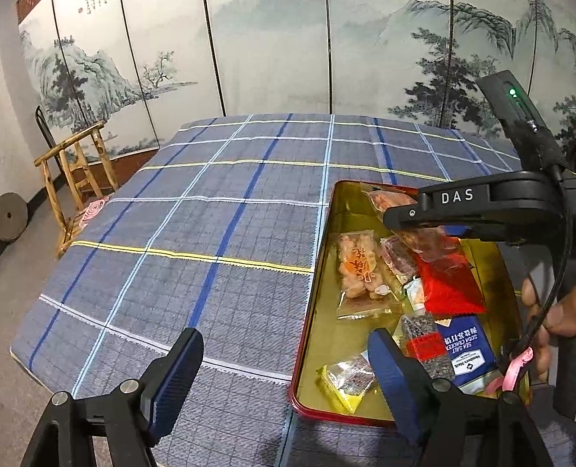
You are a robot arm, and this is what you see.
What distance is the surface at <398, 327> from the camera at, in cm? Roughly is fine.
That's 18 cm.
Given 19 cm, is the surface at <197, 241> nearer the camera than that?
No
depth from camera for the surface at <289, 65>
Use cm. Roughly is fine.
97 cm from the camera.
Can you tell if the surface at <364, 460> is closer to the camera than the surface at <189, 296>?
Yes
